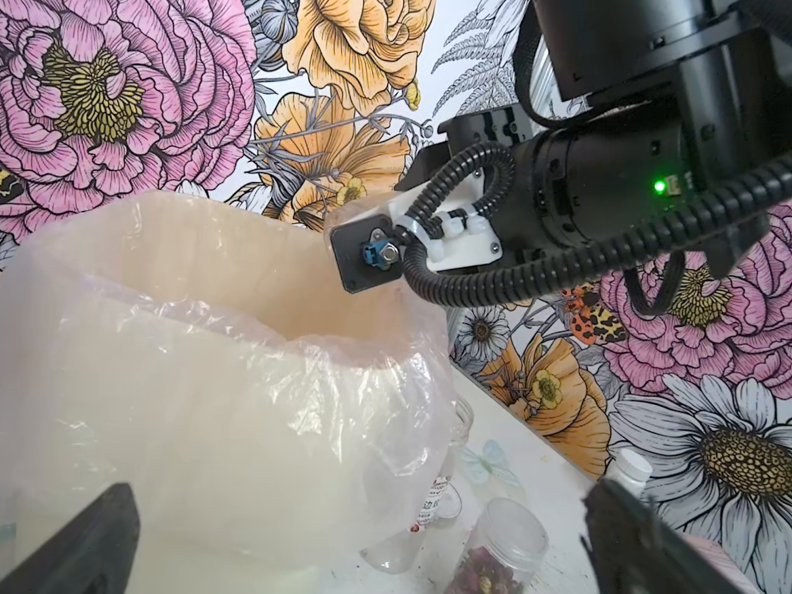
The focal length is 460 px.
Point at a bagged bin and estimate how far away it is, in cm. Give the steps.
Position in the image: (172, 357)
Opposite edges: (37, 232), (339, 556)
Size in the image = sqrt((339 - 37)^2 + (556 - 232)^2) = 443 px
Real size ≈ 21.2 cm
Depth = focal length * real size / size in the image = 460 * 21.2 / 443 = 22.0 cm
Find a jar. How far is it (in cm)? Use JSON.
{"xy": [506, 546], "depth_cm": 36.4}
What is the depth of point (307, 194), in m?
0.692
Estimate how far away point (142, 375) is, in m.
0.200
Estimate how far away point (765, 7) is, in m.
0.162
